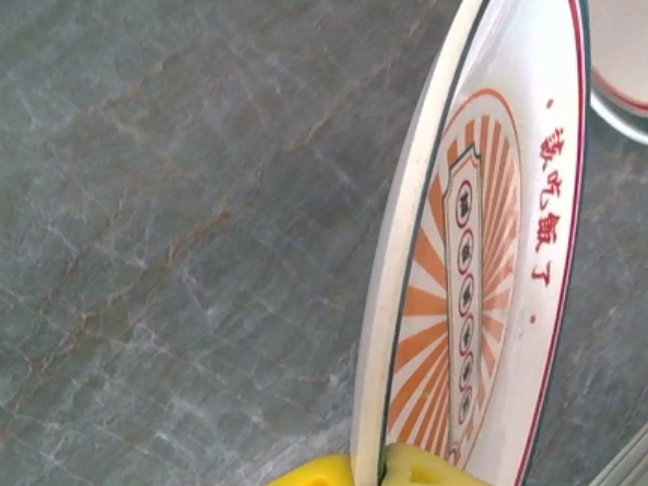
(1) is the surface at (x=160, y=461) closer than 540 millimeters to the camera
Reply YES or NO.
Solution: YES
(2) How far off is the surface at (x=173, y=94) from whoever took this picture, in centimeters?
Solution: ~22.5 centimeters
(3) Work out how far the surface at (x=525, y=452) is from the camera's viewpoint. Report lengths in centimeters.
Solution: ~19.0 centimeters
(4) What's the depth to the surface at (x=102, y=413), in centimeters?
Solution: ~21.2 centimeters
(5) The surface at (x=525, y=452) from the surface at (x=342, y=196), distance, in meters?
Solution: ~0.123 meters
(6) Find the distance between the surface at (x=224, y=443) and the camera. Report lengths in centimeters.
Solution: ~22.9 centimeters
